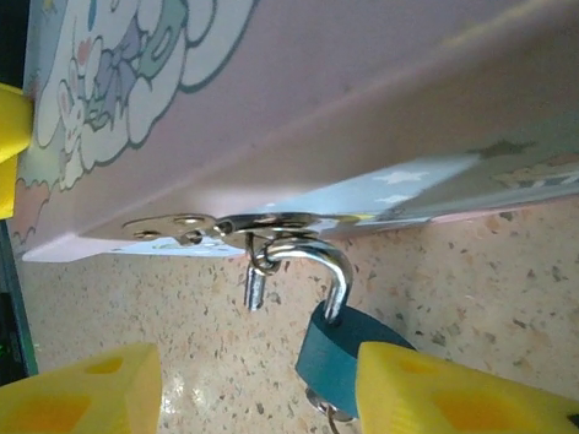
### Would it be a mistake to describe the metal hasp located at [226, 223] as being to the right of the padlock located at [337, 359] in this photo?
yes

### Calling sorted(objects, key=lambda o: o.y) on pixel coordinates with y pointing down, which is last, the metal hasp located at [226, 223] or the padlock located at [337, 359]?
the padlock

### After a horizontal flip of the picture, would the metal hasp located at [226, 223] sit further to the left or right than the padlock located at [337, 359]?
right

